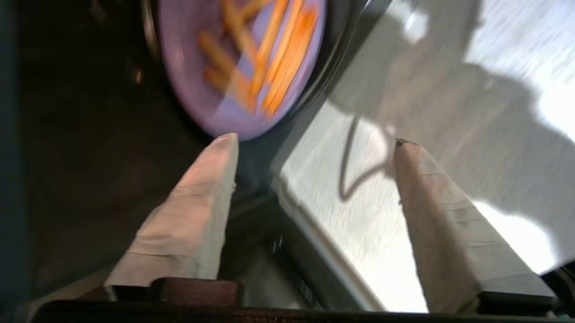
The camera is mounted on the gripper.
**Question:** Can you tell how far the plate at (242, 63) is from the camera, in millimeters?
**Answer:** 266 millimeters.

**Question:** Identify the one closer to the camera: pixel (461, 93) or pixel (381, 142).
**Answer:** Pixel (461, 93).

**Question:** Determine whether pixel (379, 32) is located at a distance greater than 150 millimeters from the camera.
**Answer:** Yes.

